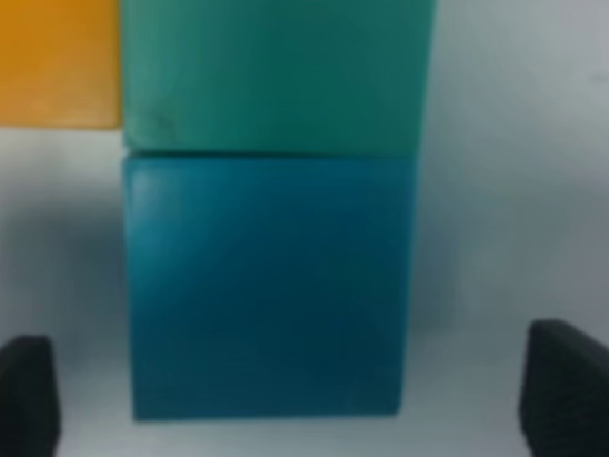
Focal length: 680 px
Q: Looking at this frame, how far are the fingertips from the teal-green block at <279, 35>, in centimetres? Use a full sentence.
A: Measured from the fingertips, the teal-green block at <279, 35> is 6.0 cm away.
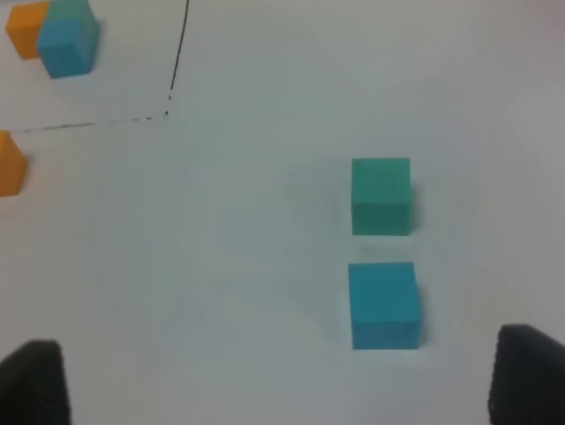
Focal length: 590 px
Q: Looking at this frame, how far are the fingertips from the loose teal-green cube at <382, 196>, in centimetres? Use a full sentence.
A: Measured from the fingertips, the loose teal-green cube at <382, 196> is 29.9 cm away.
